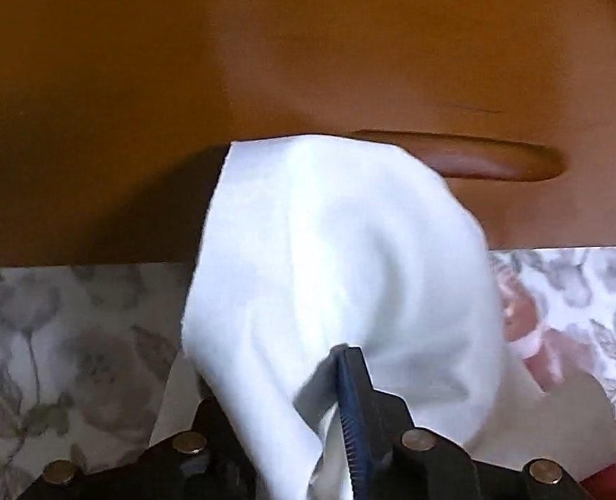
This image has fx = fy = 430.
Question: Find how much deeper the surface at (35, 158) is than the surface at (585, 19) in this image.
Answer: 25 mm

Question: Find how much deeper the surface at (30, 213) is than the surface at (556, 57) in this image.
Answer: 36 mm

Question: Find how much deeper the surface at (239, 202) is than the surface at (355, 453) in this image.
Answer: 24 mm

